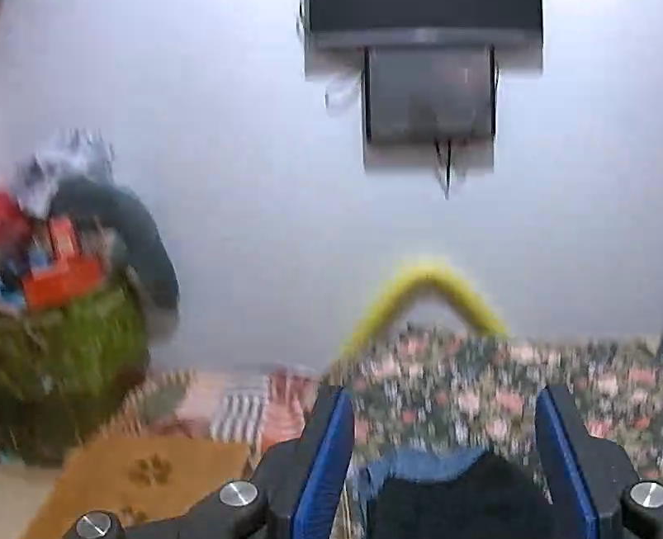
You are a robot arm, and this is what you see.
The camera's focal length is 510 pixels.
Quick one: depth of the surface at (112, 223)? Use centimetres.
The depth is 151.6 centimetres.

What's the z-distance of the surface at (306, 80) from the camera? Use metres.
Depth: 1.528 metres.

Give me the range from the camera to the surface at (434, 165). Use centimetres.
155.3 centimetres, roughly.

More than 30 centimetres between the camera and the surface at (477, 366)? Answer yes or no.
yes

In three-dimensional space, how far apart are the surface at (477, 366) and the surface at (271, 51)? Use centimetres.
roughly 118.1 centimetres

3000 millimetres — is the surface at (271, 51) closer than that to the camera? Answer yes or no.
yes

